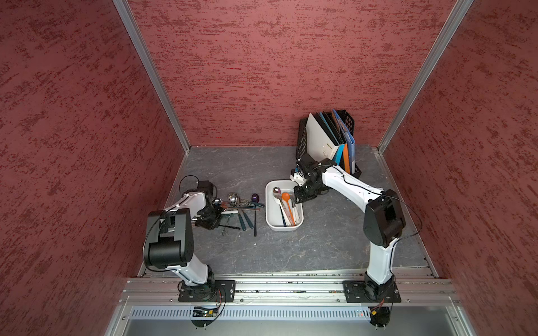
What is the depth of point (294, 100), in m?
1.02
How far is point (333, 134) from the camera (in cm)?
85.8
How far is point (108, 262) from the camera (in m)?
0.68
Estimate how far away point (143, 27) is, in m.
0.78
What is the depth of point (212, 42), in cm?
81.4
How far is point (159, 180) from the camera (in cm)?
97.1
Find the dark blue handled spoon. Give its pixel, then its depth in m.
(276, 190), 1.014 m
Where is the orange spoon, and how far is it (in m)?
(285, 196), 0.995 m
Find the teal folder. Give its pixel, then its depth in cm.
(338, 148), 82.6 cm
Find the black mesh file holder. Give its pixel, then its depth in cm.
(348, 117), 101.5 cm
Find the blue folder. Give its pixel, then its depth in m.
(351, 142), 0.845 m
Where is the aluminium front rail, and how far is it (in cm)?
(422, 291), 77.3 cm
